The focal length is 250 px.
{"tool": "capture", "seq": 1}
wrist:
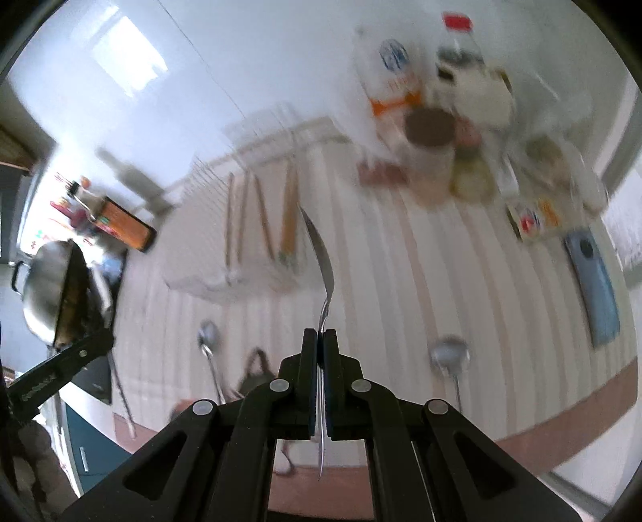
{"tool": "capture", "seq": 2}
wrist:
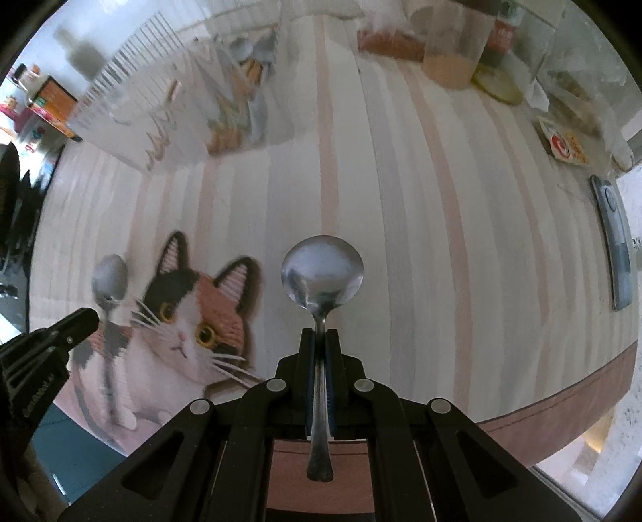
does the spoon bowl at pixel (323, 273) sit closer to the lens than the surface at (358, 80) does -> Yes.
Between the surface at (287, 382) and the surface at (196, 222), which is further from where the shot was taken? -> The surface at (196, 222).
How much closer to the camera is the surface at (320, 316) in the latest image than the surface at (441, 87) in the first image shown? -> 62 mm.
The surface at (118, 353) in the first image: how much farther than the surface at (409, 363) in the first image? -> About 155 mm.
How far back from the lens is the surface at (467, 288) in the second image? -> About 145 mm.
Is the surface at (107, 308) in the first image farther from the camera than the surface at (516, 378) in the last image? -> Yes.
